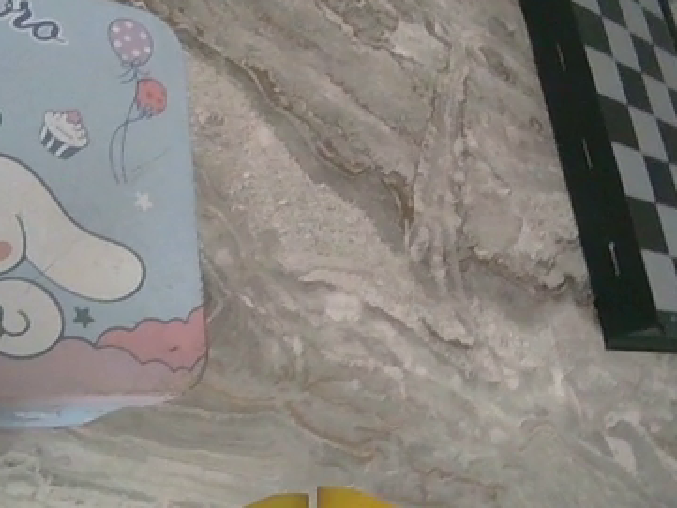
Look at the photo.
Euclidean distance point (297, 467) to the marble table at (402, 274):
5 in
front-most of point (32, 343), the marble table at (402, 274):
point (32, 343)
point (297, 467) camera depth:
12 in
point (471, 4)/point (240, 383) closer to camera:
point (240, 383)
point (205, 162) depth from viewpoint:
13 in
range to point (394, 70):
18 in
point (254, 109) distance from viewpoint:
14 in
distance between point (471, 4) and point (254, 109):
10 in
